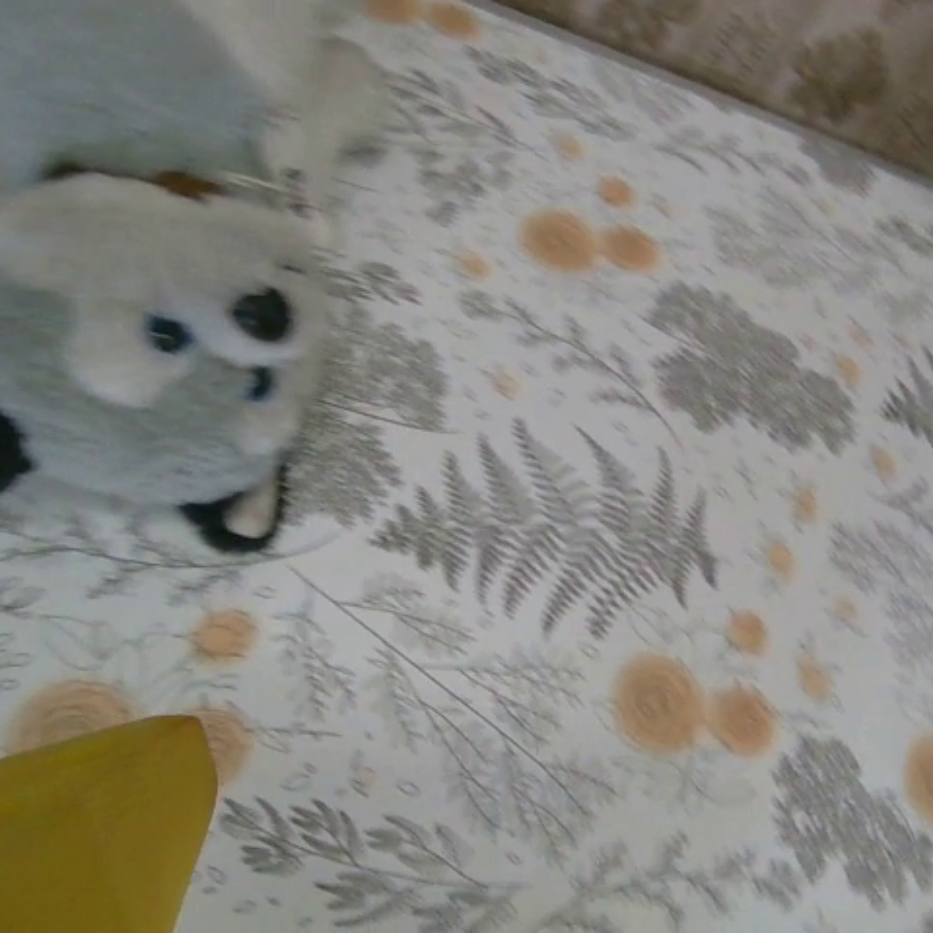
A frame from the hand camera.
[request] quick check: the grey plush toy at [129, 343] left or right of the tool tip
Answer in a sentence.
[reply] Relative to my fingers, the grey plush toy at [129, 343] is on my left.
[request] How much farther forward along the gripper's pointing direction is the grey plush toy at [129, 343] than the fingertips? Answer in a sentence.
[reply] The axial distance from the jaws to the grey plush toy at [129, 343] is 0.149 metres.
